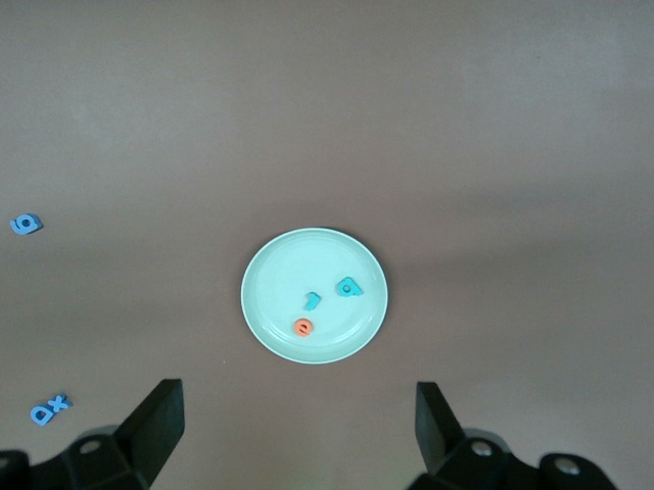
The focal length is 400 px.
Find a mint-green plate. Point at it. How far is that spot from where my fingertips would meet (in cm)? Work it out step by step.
Where the fingertips would meet: pixel (303, 390), depth ≈ 16.4 cm
Mint-green plate: pixel (305, 260), depth ≈ 54.4 cm
Forward = object depth - fingertip depth = 54.4 - 16.4 = 38.0 cm
Right of the fingertips ≈ -2.3 cm
Down from the fingertips ≈ -4.0 cm
Total distance = sqrt(forward^2 + right^2 + down^2) = sqrt(38.0^2 + (-2.3)^2 + (-4.0)^2) = 38.3 cm
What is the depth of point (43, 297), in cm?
56.0
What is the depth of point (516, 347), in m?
0.584
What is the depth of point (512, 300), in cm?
56.4
